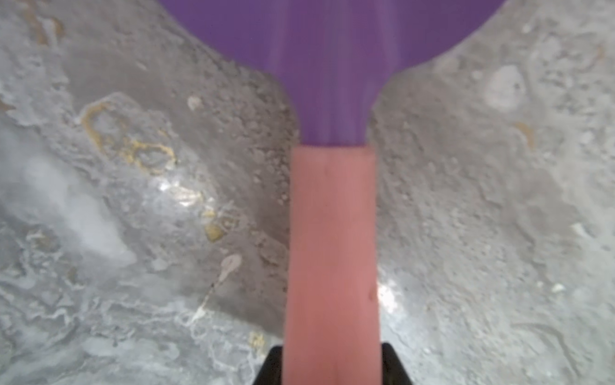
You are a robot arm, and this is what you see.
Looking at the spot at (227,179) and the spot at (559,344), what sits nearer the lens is the spot at (227,179).
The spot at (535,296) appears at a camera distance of 10.1 cm.
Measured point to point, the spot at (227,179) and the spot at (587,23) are 9.4 cm apart.
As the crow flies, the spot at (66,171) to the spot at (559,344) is 16.5 cm.
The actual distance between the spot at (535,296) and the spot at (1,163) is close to 15.6 cm.
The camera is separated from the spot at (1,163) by 7.8 cm.
